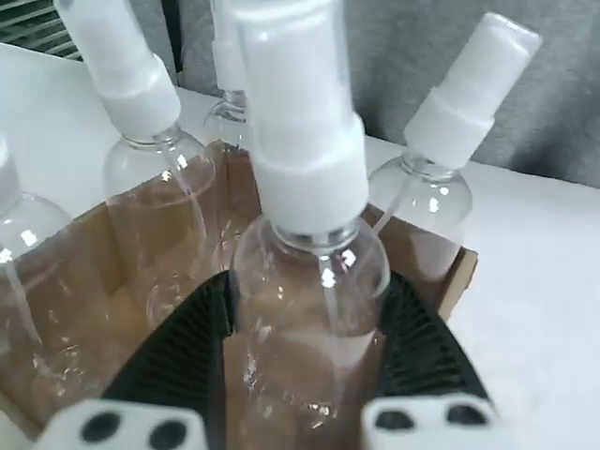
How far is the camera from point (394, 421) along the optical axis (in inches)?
2.94

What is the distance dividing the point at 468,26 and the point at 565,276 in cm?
17.5

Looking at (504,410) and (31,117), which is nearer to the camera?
(504,410)

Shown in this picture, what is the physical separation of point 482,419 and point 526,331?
19.6 centimetres

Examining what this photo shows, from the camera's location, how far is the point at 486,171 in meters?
0.36

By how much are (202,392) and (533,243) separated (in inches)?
11.13

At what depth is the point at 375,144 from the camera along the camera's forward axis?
1.181 feet

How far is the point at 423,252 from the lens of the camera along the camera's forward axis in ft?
0.57

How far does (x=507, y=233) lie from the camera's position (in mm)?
307

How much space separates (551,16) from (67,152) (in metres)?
0.33

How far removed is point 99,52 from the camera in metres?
0.11

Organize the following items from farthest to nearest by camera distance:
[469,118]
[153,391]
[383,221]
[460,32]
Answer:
[460,32], [383,221], [469,118], [153,391]

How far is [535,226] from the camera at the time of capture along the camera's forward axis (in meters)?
0.32

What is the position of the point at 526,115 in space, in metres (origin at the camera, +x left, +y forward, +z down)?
(-0.153, 0.299, -0.077)

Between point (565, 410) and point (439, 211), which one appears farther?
point (565, 410)

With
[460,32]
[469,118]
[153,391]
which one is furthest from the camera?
[460,32]

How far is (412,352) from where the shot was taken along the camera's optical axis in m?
0.10

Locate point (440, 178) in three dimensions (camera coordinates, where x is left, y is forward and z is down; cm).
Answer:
(-4.5, 14.7, -1.6)

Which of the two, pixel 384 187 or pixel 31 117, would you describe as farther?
pixel 31 117

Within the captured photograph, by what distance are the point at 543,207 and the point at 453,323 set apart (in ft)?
0.50

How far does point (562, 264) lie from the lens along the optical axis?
290mm

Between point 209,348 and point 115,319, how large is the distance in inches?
5.30

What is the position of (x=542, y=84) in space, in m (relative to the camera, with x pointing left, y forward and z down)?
(-0.154, 0.281, -0.093)
